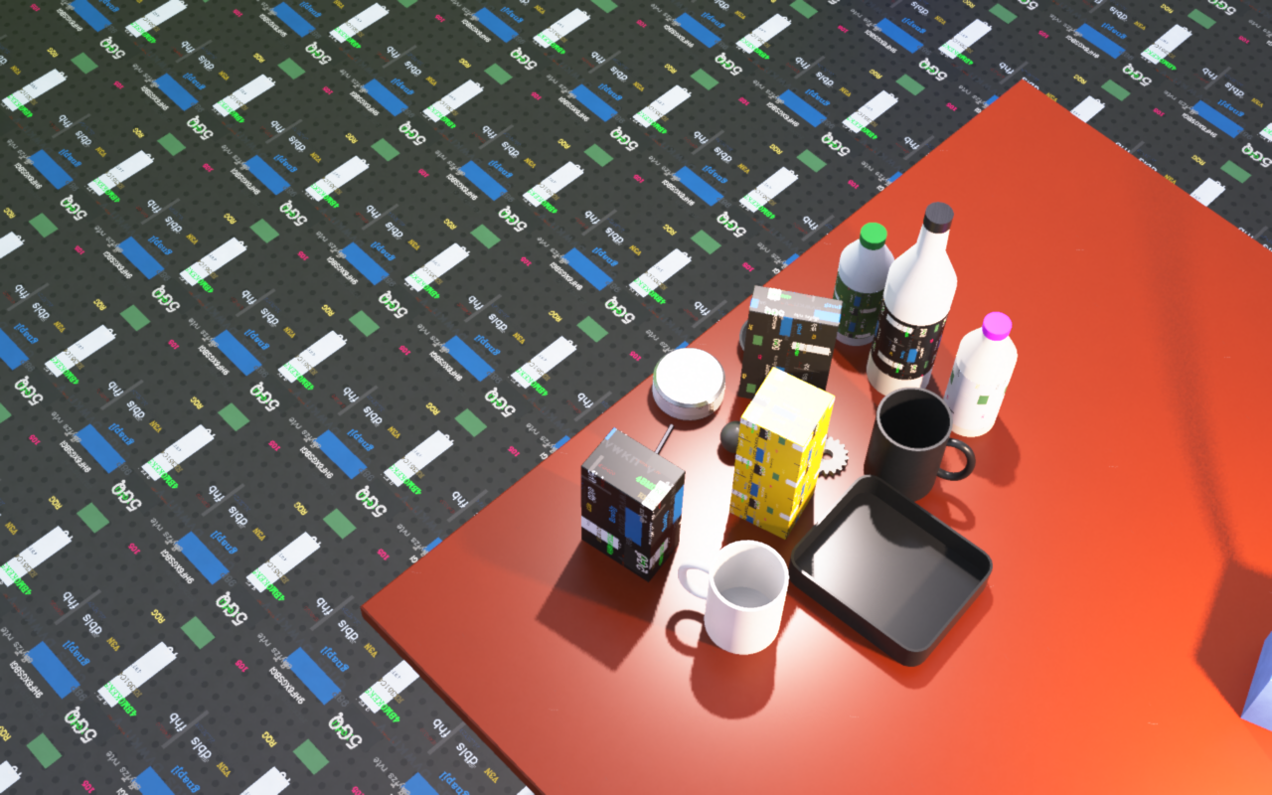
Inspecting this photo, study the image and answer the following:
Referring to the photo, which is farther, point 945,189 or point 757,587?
point 945,189

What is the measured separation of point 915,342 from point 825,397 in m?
0.195

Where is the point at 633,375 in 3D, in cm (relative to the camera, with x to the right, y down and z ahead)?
(-0.4, -3.8, 299.0)

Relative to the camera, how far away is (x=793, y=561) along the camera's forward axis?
1.928 meters

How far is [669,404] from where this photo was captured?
6.728 ft

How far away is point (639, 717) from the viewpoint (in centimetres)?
186.5

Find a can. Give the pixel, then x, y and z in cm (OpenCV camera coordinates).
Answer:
[689,384], at (6.2, -1.6, 205.6)

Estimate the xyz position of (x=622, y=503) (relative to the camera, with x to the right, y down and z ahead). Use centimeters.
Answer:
(-1.4, 11.1, 184.8)

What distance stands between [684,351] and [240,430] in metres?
1.098

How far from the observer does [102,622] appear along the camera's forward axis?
2718 millimetres

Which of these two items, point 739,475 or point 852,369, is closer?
point 739,475

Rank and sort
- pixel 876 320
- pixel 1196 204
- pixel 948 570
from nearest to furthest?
pixel 948 570 < pixel 876 320 < pixel 1196 204

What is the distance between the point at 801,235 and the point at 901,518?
123.9cm

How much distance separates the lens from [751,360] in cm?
202.1

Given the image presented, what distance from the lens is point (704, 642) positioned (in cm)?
191.5

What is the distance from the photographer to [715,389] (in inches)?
80.84

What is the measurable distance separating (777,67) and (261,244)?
1036mm

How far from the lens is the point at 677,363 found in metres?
2.072

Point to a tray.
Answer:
[889,569]
